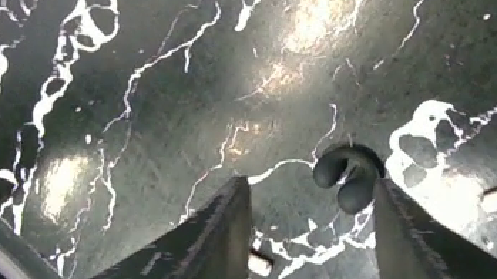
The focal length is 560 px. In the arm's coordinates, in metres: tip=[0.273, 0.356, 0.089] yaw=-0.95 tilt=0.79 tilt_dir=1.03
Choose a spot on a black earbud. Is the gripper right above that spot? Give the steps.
Black earbud: pixel (355, 160)
Going straight down, the gripper lands at: (383, 135)
Error right in the picture ~ -0.011 m
Error up in the picture ~ -0.010 m
Picture right, in the arm's axes = (cos(yaw), sin(yaw)) = (cos(-0.95), sin(-0.95)) = (0.582, -0.813)
Picture up, in the arm's axes = (-sin(yaw), cos(yaw)) = (0.813, 0.582)
Move = error right * picture right + error up * picture up = -0.011 * (0.582, -0.813) + (-0.010) * (0.813, 0.582) = (-0.015, 0.003) m
New position = tip + move = (0.273, 0.356) + (-0.015, 0.003) = (0.258, 0.359) m
Length of the move = sqrt((-0.015)**2 + 0.003**2) = 0.015 m
Lined up (within 0.02 m)? 0.015 < 0.02, so yes
